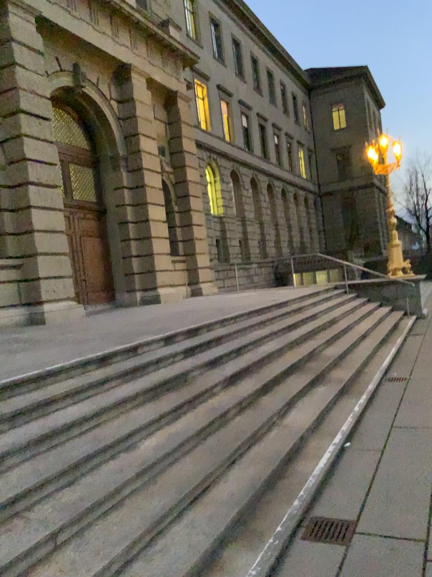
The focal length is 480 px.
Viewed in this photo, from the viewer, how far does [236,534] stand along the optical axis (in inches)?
117

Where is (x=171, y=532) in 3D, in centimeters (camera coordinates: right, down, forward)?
(-25, 144, 277)

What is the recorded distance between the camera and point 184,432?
3.79m

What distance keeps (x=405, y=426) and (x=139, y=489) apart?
2.98m

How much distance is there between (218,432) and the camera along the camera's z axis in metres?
4.03

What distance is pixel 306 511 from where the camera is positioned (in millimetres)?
3402

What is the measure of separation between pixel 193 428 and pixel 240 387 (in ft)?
3.43

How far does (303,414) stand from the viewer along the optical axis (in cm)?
477

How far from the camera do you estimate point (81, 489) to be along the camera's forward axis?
295 centimetres

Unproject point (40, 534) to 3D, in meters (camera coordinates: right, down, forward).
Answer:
(-0.92, 1.32, 2.52)

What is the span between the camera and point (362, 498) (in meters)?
3.52

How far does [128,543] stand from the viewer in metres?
2.56

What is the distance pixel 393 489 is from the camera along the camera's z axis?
3.63 m

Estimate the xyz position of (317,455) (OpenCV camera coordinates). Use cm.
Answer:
(90, 152, 423)
